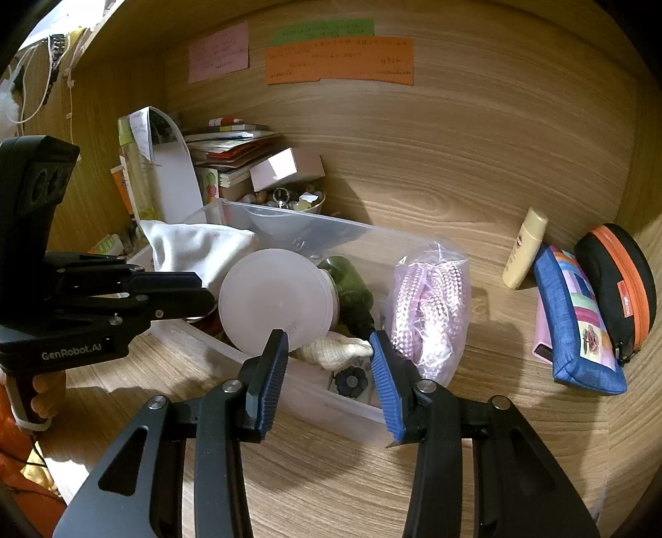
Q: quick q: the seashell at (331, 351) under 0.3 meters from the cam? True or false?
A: true
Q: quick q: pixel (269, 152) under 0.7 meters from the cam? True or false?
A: true
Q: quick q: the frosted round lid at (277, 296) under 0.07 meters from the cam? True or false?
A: false
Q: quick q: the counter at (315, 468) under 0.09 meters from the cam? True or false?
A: false
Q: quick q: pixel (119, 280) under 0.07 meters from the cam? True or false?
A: false
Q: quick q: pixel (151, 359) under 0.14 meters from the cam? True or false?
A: false
